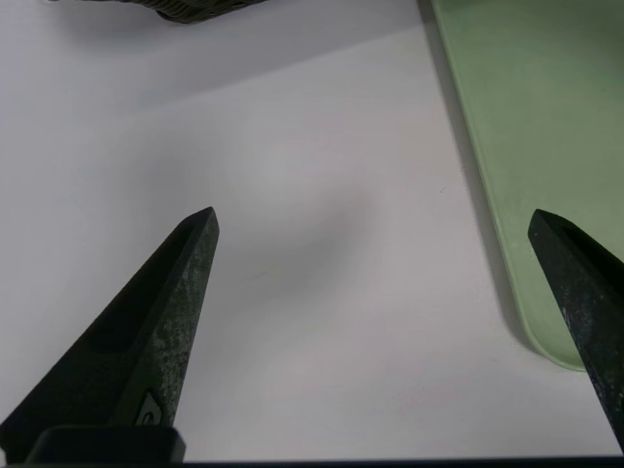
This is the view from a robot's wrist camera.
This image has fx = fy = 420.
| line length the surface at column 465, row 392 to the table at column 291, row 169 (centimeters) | 17.4 |
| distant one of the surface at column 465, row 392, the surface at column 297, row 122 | surface at column 297, row 122 |
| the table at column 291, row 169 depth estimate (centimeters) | 27.5 |
